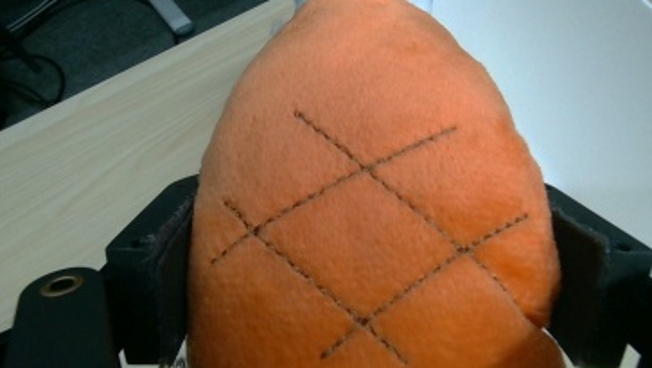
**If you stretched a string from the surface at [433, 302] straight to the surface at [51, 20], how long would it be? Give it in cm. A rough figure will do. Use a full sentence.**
Between the surface at [433, 302] and the surface at [51, 20], the distance is 176 cm.

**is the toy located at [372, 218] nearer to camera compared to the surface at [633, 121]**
yes

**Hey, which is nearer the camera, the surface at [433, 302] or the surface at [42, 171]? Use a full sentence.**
Comparing the surface at [433, 302] with the surface at [42, 171], the nearer to the camera is the surface at [433, 302].

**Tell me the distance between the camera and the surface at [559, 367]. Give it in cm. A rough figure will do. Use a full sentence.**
The image puts the surface at [559, 367] at a depth of 6 cm.

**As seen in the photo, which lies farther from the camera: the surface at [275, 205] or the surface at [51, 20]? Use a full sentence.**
In this photo, of the surface at [275, 205] and the surface at [51, 20], the more distant one is the surface at [51, 20].

